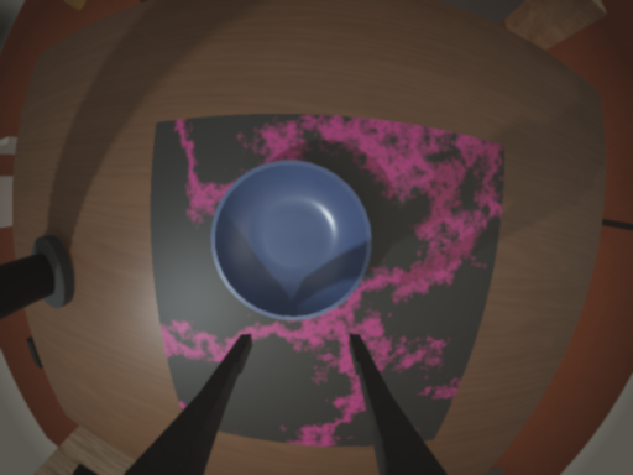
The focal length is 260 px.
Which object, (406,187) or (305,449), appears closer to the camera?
(406,187)

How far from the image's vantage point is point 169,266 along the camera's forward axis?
0.647 ft

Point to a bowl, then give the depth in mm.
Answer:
(291,240), 186 mm

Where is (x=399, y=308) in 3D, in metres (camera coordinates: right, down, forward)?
(0.067, 0.057, 0.196)

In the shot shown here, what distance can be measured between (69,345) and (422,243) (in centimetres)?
45.6

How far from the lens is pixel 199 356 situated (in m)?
0.21

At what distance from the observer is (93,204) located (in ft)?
0.63

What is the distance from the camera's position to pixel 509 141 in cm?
17.1

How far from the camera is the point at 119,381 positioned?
22.6 cm

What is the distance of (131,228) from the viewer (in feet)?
0.64

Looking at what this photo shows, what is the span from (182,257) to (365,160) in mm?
164

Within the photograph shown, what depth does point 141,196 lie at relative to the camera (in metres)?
0.19

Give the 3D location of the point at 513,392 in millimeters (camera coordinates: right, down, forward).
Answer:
(239, 188, 210)

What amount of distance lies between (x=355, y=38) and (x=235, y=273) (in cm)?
20.5

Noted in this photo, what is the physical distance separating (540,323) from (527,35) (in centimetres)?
142.1

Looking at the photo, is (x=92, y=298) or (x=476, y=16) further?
(x=92, y=298)

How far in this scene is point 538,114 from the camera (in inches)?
6.46

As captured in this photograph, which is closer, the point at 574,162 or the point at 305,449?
the point at 574,162
